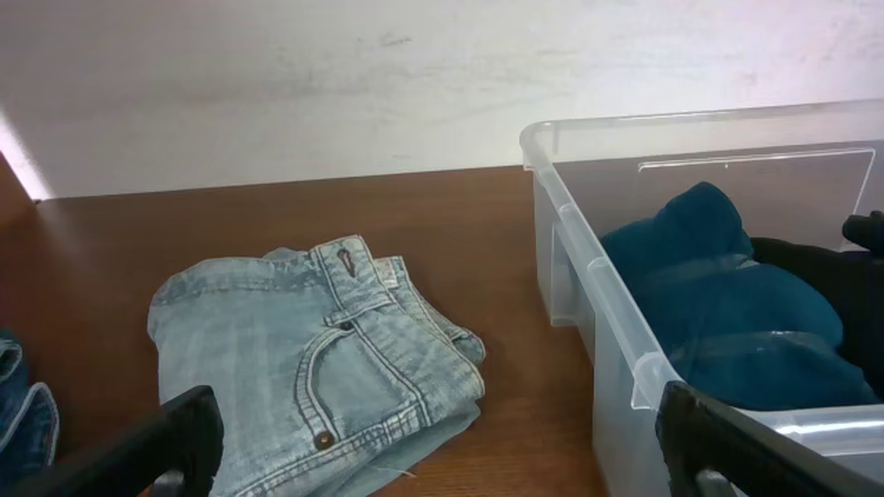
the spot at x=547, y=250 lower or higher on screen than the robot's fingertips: higher
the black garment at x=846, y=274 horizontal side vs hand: right
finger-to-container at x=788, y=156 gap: 40cm
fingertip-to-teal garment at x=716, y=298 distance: 23cm
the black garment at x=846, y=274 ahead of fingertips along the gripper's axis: 18cm
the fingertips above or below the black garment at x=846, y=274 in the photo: below
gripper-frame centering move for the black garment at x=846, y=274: 26cm to the right / 7cm down
